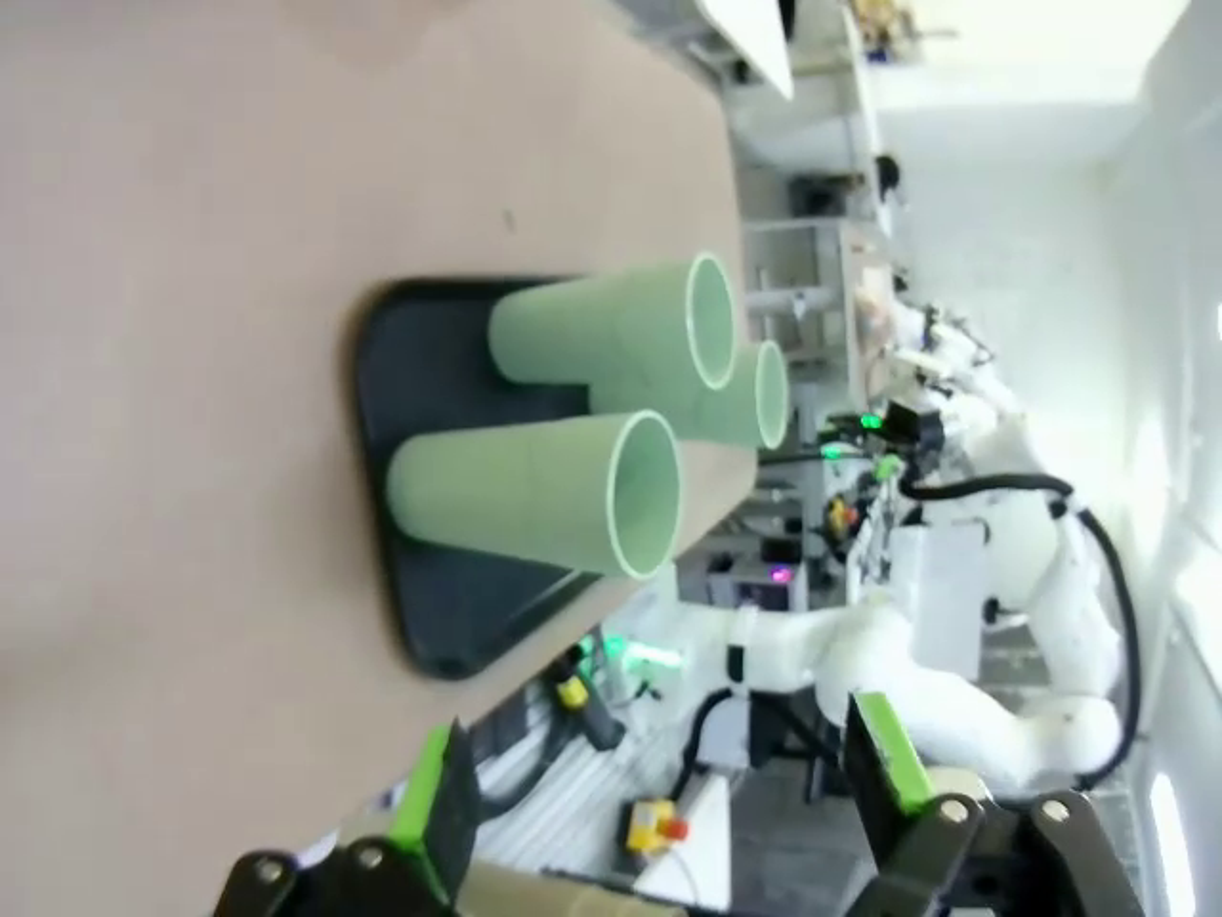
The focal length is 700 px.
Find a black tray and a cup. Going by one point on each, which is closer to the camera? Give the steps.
Black tray: at (426, 373), depth ≈ 43.1 cm
Cup: at (583, 491), depth ≈ 33.0 cm
Compare the depths: 33.0 < 43.1
Closer to the camera: cup
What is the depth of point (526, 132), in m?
0.515
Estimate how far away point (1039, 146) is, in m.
3.419
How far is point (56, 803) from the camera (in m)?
0.211
